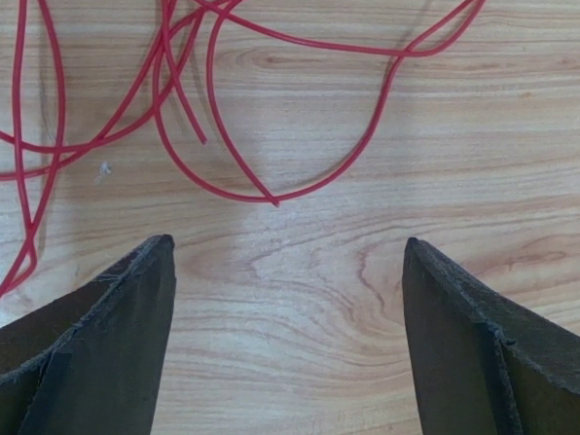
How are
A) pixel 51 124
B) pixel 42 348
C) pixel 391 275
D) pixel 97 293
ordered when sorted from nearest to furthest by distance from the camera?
pixel 42 348, pixel 97 293, pixel 51 124, pixel 391 275

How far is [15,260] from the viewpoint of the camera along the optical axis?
18.4 centimetres

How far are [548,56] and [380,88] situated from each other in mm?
70

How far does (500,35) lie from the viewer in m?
0.225

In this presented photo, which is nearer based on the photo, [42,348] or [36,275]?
[42,348]

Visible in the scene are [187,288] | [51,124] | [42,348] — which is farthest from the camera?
[187,288]

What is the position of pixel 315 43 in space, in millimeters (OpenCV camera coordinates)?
(8, -57, 205)

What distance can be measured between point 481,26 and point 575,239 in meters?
0.095

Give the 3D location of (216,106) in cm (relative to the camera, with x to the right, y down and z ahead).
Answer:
(-2.3, -3.5, 20.0)

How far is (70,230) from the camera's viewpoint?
0.636 feet

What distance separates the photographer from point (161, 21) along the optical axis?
189mm

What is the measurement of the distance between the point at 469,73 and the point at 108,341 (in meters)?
0.173

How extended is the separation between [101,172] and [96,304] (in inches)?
3.92

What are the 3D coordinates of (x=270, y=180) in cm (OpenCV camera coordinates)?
(-0.7, -1.2, 21.0)

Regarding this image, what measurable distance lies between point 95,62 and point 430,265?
11.9 centimetres

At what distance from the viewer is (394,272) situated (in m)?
0.231

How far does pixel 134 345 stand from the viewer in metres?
0.113

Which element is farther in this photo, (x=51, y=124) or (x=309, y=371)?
(x=309, y=371)

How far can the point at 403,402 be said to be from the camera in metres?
0.243

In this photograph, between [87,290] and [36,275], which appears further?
[36,275]

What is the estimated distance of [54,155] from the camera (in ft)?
0.617

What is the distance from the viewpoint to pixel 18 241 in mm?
190

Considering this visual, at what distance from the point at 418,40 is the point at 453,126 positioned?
0.113ft
